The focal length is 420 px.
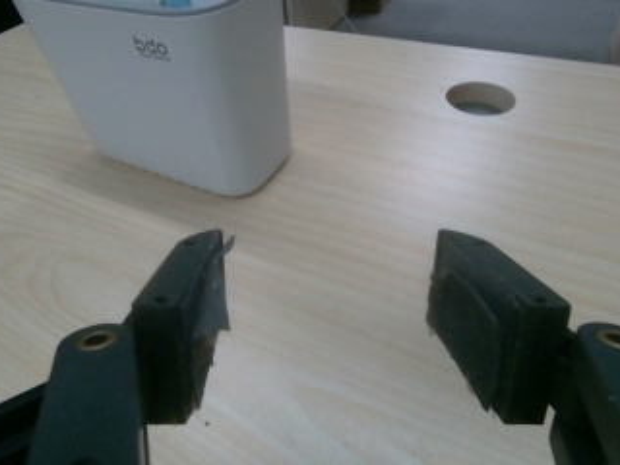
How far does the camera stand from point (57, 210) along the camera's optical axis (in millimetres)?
262

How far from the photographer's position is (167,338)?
0.069 metres

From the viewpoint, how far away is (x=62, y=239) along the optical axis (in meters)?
0.244

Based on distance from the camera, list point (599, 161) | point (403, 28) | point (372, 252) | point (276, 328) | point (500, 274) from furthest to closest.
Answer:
point (403, 28)
point (599, 161)
point (372, 252)
point (276, 328)
point (500, 274)

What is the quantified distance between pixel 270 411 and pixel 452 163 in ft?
0.607

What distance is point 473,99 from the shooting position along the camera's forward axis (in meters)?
0.347

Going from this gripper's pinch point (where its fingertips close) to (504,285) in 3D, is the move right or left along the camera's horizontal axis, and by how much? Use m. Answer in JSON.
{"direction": "right", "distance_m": 0.031}

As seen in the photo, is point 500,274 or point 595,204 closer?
point 500,274

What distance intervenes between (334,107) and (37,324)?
0.242m

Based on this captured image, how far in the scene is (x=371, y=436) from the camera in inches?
6.34

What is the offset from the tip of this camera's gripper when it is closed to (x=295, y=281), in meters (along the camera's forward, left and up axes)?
(0.100, 0.011, -0.018)

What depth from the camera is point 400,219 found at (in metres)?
0.238

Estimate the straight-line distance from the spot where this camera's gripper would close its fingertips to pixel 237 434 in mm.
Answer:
95

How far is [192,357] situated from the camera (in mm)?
74

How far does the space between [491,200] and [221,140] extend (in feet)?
0.506

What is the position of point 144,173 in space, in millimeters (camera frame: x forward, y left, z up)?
(281, 113, 40)

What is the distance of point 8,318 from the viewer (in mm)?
207

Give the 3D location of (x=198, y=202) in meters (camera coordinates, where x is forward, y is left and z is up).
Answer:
(0.258, 0.069, 0.019)

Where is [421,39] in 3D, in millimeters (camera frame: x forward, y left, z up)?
(1890, -493, 858)

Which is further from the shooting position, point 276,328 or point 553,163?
point 553,163

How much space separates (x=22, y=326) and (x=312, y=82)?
272 millimetres

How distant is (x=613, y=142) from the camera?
272 mm

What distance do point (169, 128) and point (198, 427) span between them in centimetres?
15.4

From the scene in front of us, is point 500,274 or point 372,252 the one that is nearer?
point 500,274

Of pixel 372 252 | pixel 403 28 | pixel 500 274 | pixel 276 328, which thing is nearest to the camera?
pixel 500 274

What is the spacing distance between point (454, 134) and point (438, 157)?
0.029m

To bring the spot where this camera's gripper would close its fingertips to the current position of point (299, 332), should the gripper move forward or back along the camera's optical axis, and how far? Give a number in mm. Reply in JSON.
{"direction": "forward", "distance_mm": 81}
